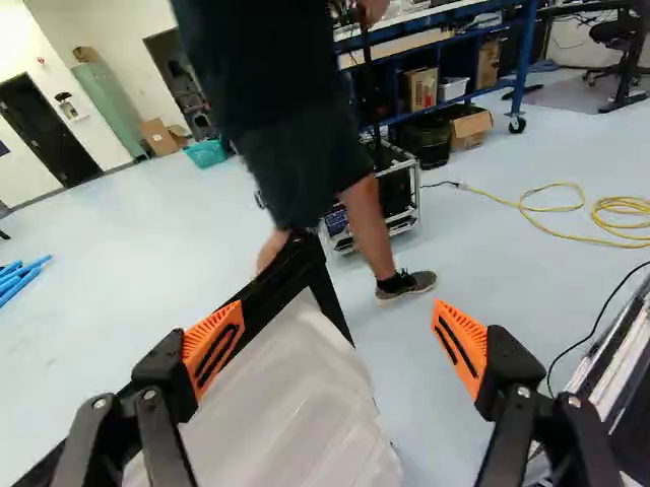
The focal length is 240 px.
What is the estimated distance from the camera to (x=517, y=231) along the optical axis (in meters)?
1.276

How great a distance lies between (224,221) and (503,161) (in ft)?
7.644

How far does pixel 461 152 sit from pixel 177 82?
634.3 centimetres

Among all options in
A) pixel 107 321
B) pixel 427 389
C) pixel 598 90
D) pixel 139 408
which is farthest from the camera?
pixel 598 90

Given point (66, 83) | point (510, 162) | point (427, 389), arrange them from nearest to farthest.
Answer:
point (427, 389)
point (510, 162)
point (66, 83)

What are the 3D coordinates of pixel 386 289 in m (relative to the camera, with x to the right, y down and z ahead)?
(0.231, 0.159, 1.097)

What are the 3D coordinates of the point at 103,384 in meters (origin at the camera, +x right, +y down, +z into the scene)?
(-1.105, 0.615, 1.111)

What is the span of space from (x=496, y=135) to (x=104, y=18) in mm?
7231

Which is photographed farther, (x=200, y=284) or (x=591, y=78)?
(x=591, y=78)

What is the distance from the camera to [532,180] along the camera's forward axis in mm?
1582

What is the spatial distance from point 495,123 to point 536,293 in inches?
87.75

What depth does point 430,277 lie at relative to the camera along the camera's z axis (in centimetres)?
114.9

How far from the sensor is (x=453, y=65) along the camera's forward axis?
6.605 ft

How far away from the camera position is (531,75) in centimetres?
342.2

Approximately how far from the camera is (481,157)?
1962 mm

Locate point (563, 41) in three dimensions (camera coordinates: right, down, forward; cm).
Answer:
(332.5, -313.1, 333.5)

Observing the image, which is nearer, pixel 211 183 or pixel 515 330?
pixel 515 330

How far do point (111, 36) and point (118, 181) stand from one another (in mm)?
2968

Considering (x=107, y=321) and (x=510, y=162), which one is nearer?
(x=107, y=321)

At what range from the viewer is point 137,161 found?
17.415 feet

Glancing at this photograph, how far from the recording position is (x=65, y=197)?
4695mm

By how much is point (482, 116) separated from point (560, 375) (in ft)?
6.700

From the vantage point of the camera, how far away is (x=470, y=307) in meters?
1.015
